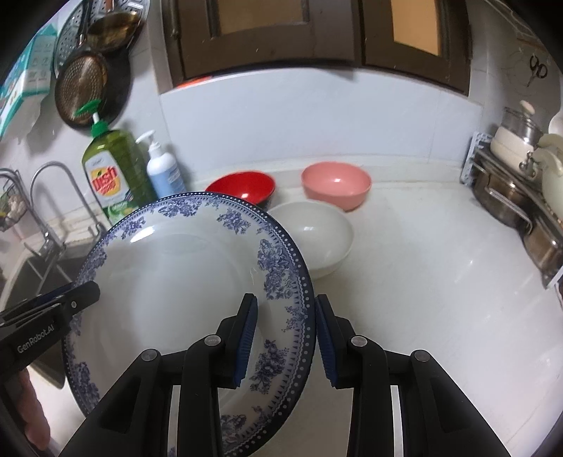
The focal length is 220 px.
depth reading for the spot at pixel x=215, y=281 (cm): 13.7
range to the spot at pixel x=448, y=345 (cm): 18.8
the spot at pixel x=304, y=97 range from camera (cm): 33.0
depth of the spot at pixel x=254, y=302 (cm): 10.8
